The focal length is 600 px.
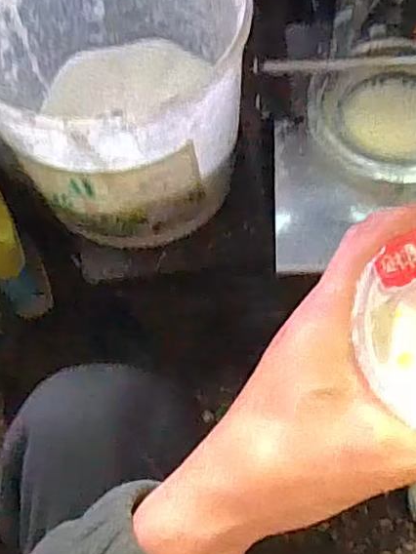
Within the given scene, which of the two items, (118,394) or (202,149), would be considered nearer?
(118,394)

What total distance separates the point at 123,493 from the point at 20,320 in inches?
29.62

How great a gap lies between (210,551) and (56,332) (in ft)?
2.728

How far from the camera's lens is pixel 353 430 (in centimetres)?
21.0

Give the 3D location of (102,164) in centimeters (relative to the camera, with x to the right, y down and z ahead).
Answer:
(-7.2, -7.6, 43.3)

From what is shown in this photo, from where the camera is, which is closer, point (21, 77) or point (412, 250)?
point (412, 250)

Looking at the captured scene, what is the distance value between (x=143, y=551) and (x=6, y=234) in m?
0.706

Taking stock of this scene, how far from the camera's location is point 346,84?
44.5 centimetres

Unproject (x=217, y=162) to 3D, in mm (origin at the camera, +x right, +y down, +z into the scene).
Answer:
(8, -90, 493)

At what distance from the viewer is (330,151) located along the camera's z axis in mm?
424

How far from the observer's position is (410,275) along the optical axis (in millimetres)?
240

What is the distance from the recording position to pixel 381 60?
1.421ft

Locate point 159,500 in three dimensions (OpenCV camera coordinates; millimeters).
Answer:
(-20, 90, 234)

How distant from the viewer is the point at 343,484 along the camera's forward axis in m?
0.207

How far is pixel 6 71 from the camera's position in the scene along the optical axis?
1.763 feet

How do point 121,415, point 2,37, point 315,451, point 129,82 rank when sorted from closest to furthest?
point 315,451 → point 121,415 → point 2,37 → point 129,82

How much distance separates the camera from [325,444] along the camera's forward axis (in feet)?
0.689

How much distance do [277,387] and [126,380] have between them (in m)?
0.181

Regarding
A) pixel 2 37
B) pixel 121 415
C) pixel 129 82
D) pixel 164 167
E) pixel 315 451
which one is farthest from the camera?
pixel 129 82

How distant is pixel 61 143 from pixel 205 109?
0.330ft

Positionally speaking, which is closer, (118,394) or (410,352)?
(410,352)

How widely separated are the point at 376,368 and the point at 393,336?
16 mm

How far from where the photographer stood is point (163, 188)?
0.472m
